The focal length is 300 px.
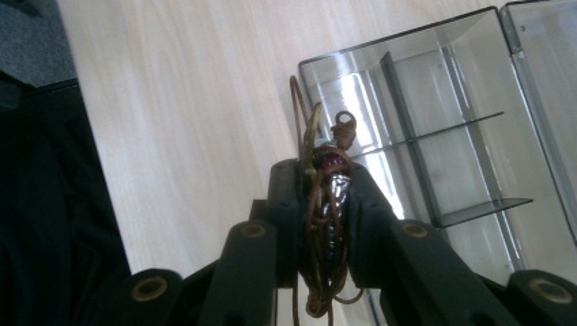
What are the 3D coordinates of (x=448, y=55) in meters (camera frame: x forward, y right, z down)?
(0.215, 0.117, -0.079)

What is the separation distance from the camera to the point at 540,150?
0.689 ft

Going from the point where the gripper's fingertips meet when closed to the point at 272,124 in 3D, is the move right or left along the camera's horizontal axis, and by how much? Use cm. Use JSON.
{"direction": "left", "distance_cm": 2.0}

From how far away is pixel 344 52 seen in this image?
17.6 centimetres

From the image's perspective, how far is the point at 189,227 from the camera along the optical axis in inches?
8.39

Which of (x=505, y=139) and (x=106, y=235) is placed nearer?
(x=505, y=139)

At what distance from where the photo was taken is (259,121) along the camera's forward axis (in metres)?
0.22

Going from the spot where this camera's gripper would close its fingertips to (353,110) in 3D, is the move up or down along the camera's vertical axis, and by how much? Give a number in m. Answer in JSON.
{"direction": "up", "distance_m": 0.044}

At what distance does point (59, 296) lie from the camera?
0.28m

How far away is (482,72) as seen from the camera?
0.21 m

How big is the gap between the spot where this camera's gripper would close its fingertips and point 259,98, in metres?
0.12

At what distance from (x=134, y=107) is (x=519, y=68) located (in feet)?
0.93

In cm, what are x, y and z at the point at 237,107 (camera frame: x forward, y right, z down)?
(21.7, -3.7, -4.0)

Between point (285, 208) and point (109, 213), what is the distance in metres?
0.30

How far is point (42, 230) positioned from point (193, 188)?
0.19 meters

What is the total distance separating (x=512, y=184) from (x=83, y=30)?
1.101ft

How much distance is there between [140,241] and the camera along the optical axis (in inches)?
8.39

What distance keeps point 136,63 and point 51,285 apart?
0.23m

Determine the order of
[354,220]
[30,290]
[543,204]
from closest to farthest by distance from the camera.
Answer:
1. [354,220]
2. [543,204]
3. [30,290]

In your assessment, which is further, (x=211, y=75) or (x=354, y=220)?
(x=211, y=75)

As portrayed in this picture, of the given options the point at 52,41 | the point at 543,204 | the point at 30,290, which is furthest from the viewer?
the point at 52,41

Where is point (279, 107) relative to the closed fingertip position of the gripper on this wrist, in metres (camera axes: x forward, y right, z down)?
(0.104, -0.015, -0.047)

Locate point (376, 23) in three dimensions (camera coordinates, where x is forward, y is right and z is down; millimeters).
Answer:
(218, 65, -103)

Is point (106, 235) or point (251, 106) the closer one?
point (251, 106)

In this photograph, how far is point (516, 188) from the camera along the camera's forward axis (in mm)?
210

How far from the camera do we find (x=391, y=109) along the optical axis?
21.4 centimetres

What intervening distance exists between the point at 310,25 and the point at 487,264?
0.21 m
